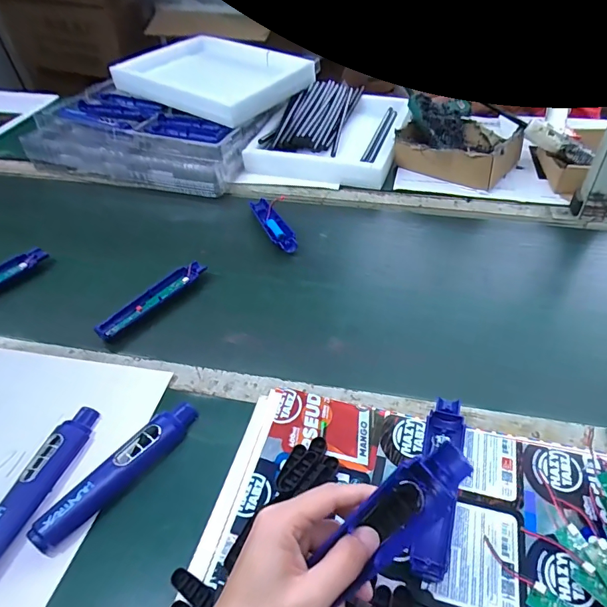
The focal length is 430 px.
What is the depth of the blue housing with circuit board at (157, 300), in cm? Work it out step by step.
Opposite edges: (98, 336), (201, 264)
Actual size ≈ 18.1 cm
Size in the image = √((201 − 98)² + (336 − 264)²) = 126 px
Distance from the camera = focal length × actual size / size in the image = 430 × 18.1 / 126 = 61.8 cm
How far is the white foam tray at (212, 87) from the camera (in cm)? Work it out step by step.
Opposite edges: (109, 68), (315, 78)
Actual size ≈ 47.2 cm
Size in the image = √((315 − 109)² + (78 − 68)²) = 206 px
Distance from the camera = focal length × actual size / size in the image = 430 × 47.2 / 206 = 98.5 cm
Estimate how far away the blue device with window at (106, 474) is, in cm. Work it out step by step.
Opposite edges: (35, 546), (193, 406)
Actual size ≈ 21.1 cm
Size in the image = √((193 − 35)² + (546 − 406)²) = 211 px
Distance from the camera = focal length × actual size / size in the image = 430 × 21.1 / 211 = 43.0 cm
